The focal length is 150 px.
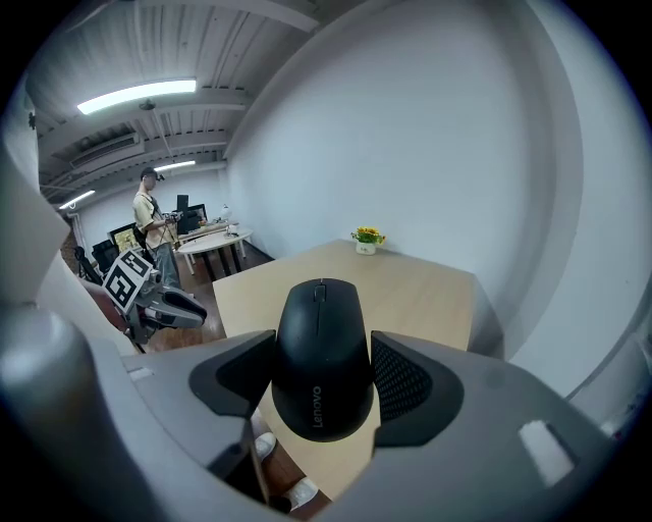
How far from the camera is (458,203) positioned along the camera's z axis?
0.631 m

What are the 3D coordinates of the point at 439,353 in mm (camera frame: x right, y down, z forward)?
(59, 49, 62)

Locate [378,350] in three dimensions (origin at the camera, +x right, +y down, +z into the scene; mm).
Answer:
(36, 63, 93)

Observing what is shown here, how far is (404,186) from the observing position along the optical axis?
81.2 cm

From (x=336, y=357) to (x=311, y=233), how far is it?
156.7 cm

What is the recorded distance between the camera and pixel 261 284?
701 mm

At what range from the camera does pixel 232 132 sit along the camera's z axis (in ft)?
8.148

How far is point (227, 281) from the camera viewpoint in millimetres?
734

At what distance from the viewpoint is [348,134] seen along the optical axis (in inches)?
36.68

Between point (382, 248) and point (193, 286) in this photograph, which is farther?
point (193, 286)

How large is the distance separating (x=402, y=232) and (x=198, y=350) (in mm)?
1037

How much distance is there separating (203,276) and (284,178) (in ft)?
7.538

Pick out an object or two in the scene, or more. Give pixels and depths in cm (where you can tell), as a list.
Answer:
- black computer mouse [325,307]: 10.7 cm
- person [154,225]

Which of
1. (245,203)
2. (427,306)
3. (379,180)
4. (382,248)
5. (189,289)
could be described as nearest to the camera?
(427,306)

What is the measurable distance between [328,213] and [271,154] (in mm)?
1271

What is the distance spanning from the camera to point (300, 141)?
1.295 metres

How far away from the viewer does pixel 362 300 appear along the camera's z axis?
1.859 ft

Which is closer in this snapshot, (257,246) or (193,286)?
(193,286)
